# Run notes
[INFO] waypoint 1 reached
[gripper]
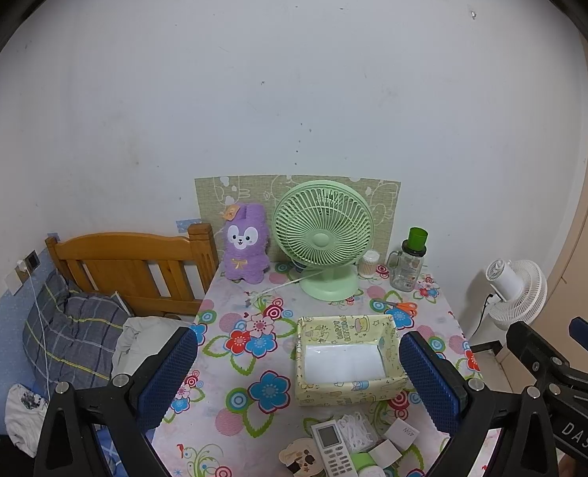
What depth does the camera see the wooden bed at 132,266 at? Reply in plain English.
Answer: Seen from the camera, the wooden bed at 132,266 lies at a depth of 78.3 centimetres.
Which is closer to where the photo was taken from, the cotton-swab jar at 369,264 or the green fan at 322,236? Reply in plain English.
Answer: Between the cotton-swab jar at 369,264 and the green fan at 322,236, the one that comes first in depth is the green fan.
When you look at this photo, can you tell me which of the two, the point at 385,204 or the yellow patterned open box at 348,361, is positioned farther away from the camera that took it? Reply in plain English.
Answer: Between the point at 385,204 and the yellow patterned open box at 348,361, the one lying at greater depth is the point at 385,204.
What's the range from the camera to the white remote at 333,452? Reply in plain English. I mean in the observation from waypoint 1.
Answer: The range from the camera to the white remote at 333,452 is 26.9 centimetres.
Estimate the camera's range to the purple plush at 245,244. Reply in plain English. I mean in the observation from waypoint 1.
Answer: From where the picture was taken, the purple plush at 245,244 is about 65.4 centimetres away.
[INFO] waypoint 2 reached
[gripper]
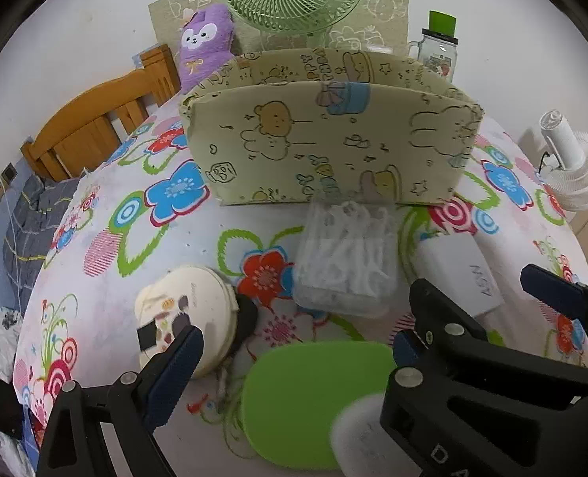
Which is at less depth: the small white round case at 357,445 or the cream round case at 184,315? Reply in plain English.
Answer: Comparing the small white round case at 357,445 and the cream round case at 184,315, the smaller distance from the camera belongs to the small white round case.
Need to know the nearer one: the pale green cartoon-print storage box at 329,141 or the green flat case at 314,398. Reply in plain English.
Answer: Between the pale green cartoon-print storage box at 329,141 and the green flat case at 314,398, the one that comes first in depth is the green flat case.
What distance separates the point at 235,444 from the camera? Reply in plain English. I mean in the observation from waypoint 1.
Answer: The estimated depth of the point at 235,444 from the camera is 30.1 centimetres.
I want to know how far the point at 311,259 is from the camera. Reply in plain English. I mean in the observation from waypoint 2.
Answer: The point at 311,259 sits 13.8 centimetres from the camera.
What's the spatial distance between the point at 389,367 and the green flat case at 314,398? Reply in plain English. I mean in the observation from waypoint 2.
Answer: The 3D distance between the point at 389,367 and the green flat case at 314,398 comes to 4.3 centimetres.
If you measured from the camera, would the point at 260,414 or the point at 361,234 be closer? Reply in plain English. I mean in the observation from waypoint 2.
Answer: The nearer to the camera, of the point at 260,414 and the point at 361,234, is the point at 260,414.
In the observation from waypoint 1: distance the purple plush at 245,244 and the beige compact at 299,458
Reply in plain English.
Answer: Taking depth into account, the purple plush at 245,244 and the beige compact at 299,458 are 52.9 centimetres apart.
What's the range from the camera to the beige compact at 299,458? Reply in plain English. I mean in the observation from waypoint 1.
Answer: The estimated depth of the beige compact at 299,458 from the camera is 27.5 centimetres.
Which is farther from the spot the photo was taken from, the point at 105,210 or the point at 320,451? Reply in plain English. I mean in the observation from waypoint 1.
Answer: Out of the point at 105,210 and the point at 320,451, the one further from the camera is the point at 105,210.
